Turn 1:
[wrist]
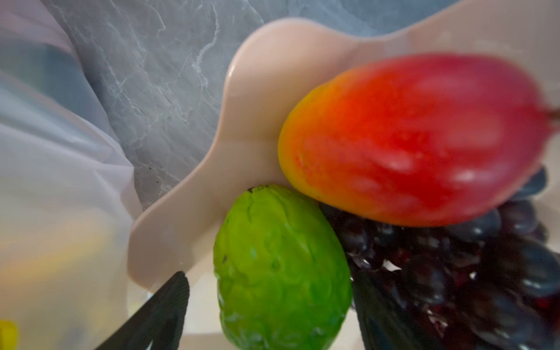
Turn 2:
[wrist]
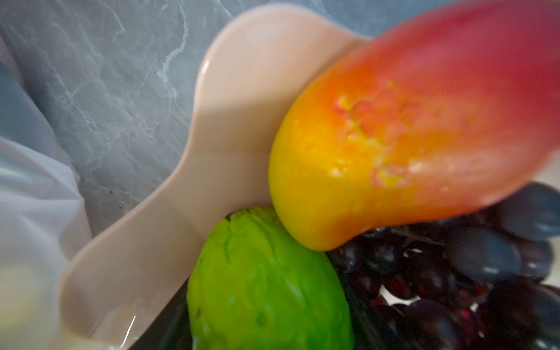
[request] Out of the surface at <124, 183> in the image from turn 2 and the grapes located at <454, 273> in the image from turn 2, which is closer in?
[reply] Of the surface at <124, 183> in the image from turn 2 and the grapes located at <454, 273> in the image from turn 2, the camera is closer to the grapes located at <454, 273> in the image from turn 2.
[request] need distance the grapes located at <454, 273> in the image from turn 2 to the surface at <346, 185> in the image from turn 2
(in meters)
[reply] The distance of the grapes located at <454, 273> in the image from turn 2 from the surface at <346, 185> in the image from turn 2 is about 0.058 m.
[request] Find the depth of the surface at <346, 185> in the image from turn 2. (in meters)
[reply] Looking through the camera, the surface at <346, 185> in the image from turn 2 is about 0.056 m away.
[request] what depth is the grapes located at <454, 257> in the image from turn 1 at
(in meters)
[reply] The range from the camera to the grapes located at <454, 257> in the image from turn 1 is 0.080 m.
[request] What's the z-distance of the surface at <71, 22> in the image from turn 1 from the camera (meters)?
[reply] The depth of the surface at <71, 22> in the image from turn 1 is 0.147 m.
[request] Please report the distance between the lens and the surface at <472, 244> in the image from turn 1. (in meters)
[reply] The depth at the surface at <472, 244> in the image from turn 1 is 0.077 m.
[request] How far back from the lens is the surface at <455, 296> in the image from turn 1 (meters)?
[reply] From where the picture was taken, the surface at <455, 296> in the image from turn 1 is about 0.076 m away.
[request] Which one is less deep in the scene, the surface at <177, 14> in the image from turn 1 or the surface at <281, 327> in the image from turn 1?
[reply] Measured from the camera, the closer of the surface at <177, 14> in the image from turn 1 and the surface at <281, 327> in the image from turn 1 is the surface at <281, 327> in the image from turn 1.
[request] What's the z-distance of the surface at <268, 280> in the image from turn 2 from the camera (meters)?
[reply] The distance from the camera to the surface at <268, 280> in the image from turn 2 is 0.064 m.
